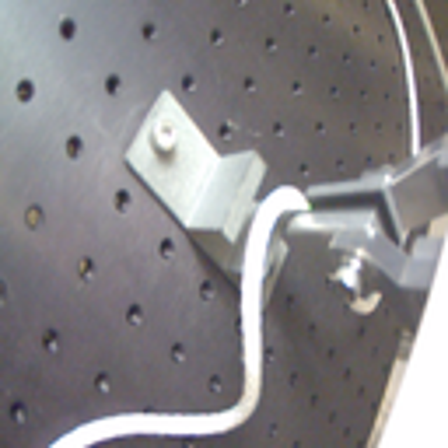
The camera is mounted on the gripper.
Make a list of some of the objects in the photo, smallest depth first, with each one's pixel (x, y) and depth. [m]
- metal screw: [162, 138]; 0.141 m
- silver metal bracket: [211, 197]; 0.147 m

